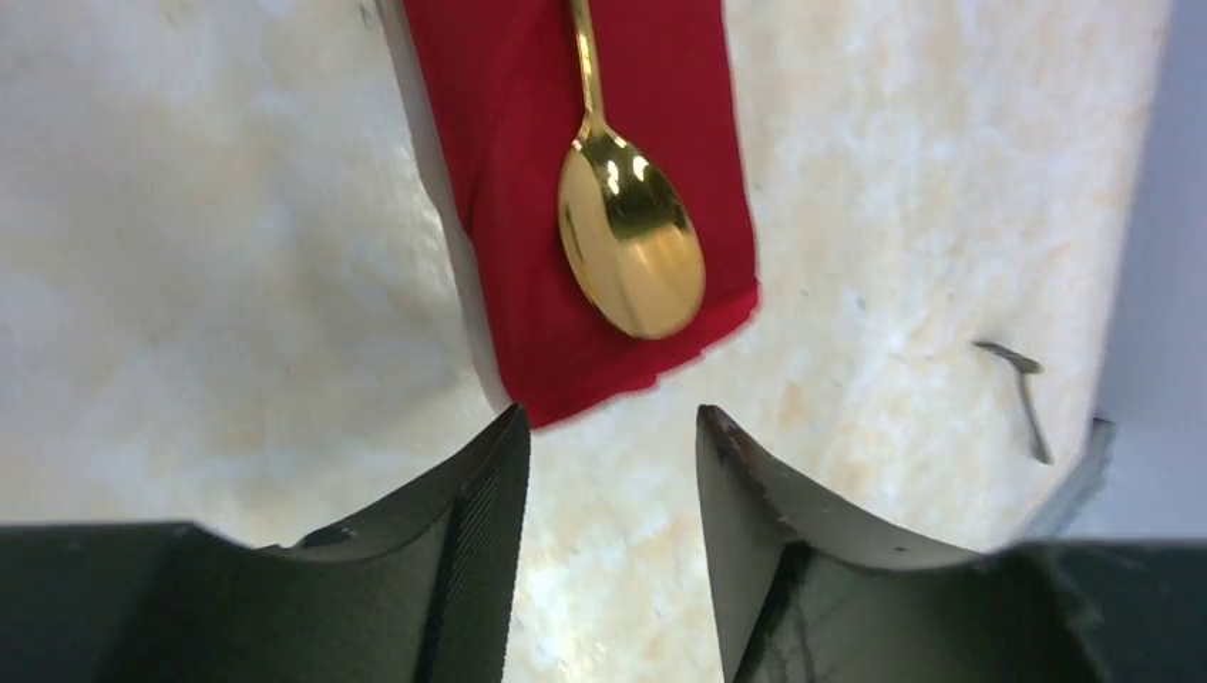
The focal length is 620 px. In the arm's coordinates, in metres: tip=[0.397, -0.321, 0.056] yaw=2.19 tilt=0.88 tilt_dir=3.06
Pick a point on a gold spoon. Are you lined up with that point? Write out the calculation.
Gold spoon: at (631, 242)
Where the gripper would land if lowered straight down: (564, 398)
Error right in the picture ≈ 0.012 m
Error up in the picture ≈ 0.042 m
Picture right, in the arm's axes = (cos(yaw), sin(yaw)) = (cos(2.19), sin(2.19)) = (-0.580, 0.814)
Picture up, in the arm's axes = (-sin(yaw), cos(yaw)) = (-0.814, -0.580)
Move = error right * picture right + error up * picture up = 0.012 * (-0.580, 0.814) + 0.042 * (-0.814, -0.580) = (-0.041, -0.015) m
Goal = tip + move = (0.397, -0.321) + (-0.041, -0.015) = (0.356, -0.336) m
Distance to move = sqrt((-0.041)^2 + (-0.015)^2) = 0.044 m
Lined up (within 0.02 m)? 0.044 >= 0.02, so no
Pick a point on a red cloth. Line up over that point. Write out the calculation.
Red cloth: at (496, 53)
Where the gripper would land if lowered straight down: (564, 398)
Error right in the picture ≈ -0.019 m
Error up in the picture ≈ 0.084 m
Picture right, in the arm's axes = (cos(yaw), sin(yaw)) = (cos(2.19), sin(2.19)) = (-0.580, 0.814)
Picture up, in the arm's axes = (-sin(yaw), cos(yaw)) = (-0.814, -0.580)
Move = error right * picture right + error up * picture up = -0.019 * (-0.580, 0.814) + 0.084 * (-0.814, -0.580) = (-0.057, -0.064) m
Goal = tip + move = (0.397, -0.321) + (-0.057, -0.064) = (0.340, -0.385) m
Distance to move = sqrt((-0.057)^2 + (-0.064)^2) = 0.086 m
Lined up to begin with (within 0.02 m)? 0.086 >= 0.02, so no
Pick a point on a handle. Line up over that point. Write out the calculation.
Handle: at (592, 103)
Where the gripper would land if lowered straight down: (564, 398)
Error right in the picture ≈ 0.008 m
Error up in the picture ≈ 0.075 m
Picture right, in the arm's axes = (cos(yaw), sin(yaw)) = (cos(2.19), sin(2.19)) = (-0.580, 0.814)
Picture up, in the arm's axes = (-sin(yaw), cos(yaw)) = (-0.814, -0.580)
Move = error right * picture right + error up * picture up = 0.008 * (-0.580, 0.814) + 0.075 * (-0.814, -0.580) = (-0.066, -0.037) m
Goal = tip + move = (0.397, -0.321) + (-0.066, -0.037) = (0.331, -0.358) m
Distance to move = sqrt((-0.066)^2 + (-0.037)^2) = 0.076 m
Lined up to begin with (within 0.02 m)? 0.076 >= 0.02, so no
